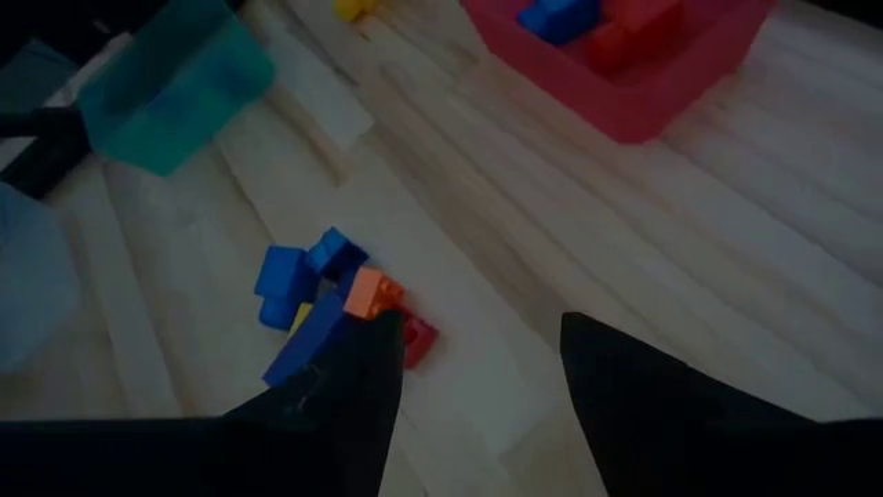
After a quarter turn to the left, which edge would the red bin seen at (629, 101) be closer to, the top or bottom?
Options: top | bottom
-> top
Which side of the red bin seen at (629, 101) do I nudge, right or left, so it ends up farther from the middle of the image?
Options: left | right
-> left
